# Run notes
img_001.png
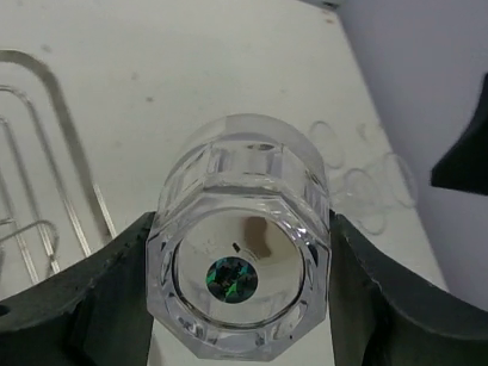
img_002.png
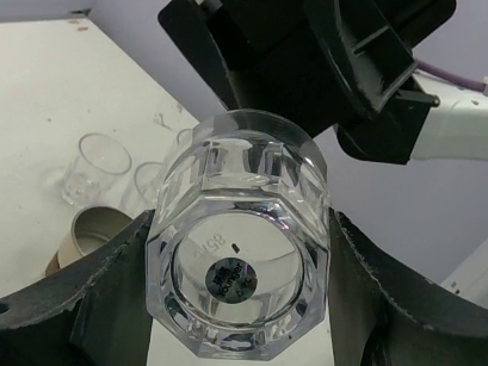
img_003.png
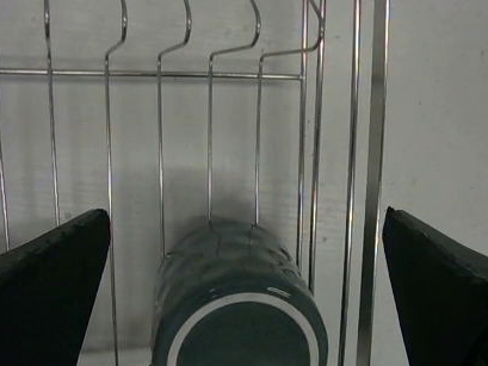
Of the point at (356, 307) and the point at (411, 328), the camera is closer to the point at (411, 328).
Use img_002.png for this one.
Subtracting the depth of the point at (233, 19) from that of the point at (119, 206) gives 361 mm.
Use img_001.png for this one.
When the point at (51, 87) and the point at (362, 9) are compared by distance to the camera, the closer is the point at (51, 87).
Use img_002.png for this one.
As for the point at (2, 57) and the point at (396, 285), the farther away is the point at (2, 57).
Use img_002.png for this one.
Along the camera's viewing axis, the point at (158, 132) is 764 mm out.
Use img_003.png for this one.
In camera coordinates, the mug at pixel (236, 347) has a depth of 214 mm.
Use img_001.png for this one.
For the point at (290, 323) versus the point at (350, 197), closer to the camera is the point at (290, 323).
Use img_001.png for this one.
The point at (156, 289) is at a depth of 127 mm.
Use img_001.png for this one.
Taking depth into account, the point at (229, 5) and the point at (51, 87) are 428 mm apart.
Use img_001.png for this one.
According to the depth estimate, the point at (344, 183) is 697 mm from the camera.
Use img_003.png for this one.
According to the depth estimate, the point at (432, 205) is 341 mm from the camera.
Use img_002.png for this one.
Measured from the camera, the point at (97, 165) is 570 mm away.
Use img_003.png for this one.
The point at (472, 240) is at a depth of 351 mm.
